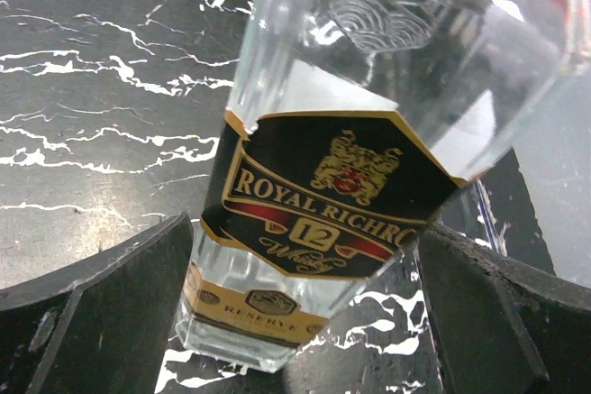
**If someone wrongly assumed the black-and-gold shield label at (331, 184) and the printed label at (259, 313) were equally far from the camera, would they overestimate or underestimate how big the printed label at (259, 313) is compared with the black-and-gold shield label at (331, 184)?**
underestimate

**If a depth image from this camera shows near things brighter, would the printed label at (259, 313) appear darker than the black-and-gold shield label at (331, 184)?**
yes

